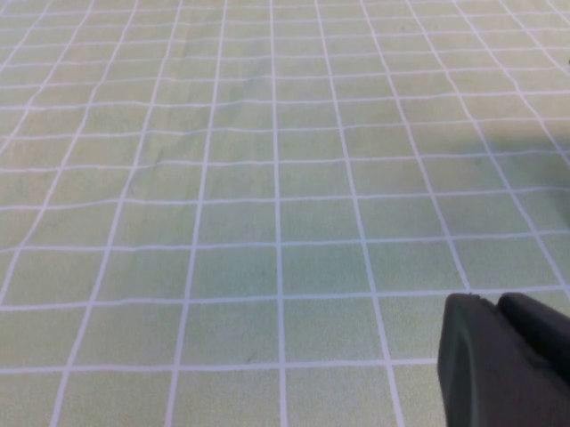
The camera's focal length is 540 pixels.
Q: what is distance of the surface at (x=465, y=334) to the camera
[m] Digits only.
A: 0.095
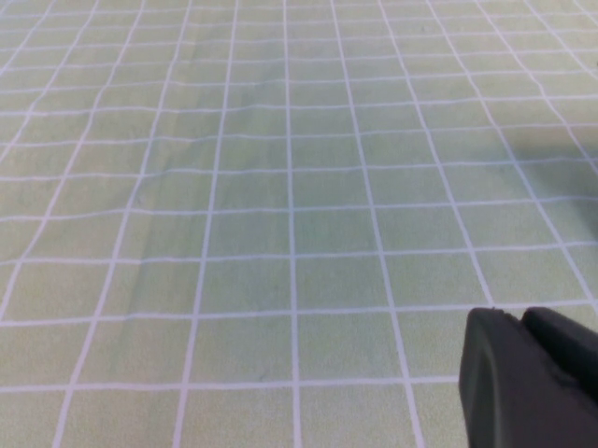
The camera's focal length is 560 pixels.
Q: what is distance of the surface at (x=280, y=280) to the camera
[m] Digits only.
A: 0.301
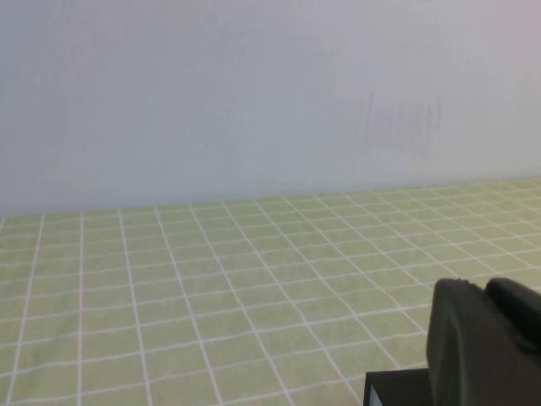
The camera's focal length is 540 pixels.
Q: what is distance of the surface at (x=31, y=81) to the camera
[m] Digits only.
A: 0.698
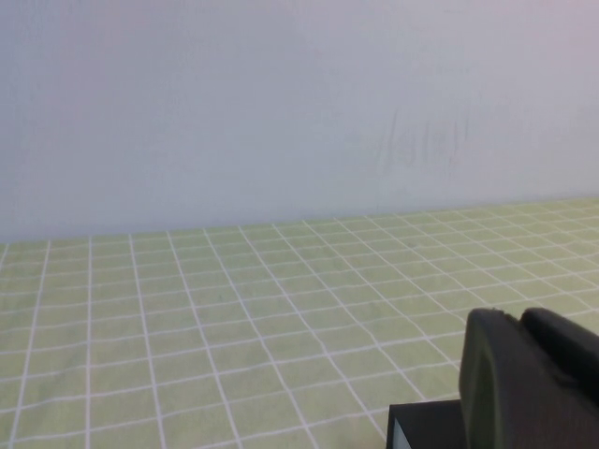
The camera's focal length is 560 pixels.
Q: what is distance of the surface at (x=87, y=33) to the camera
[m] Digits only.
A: 0.682
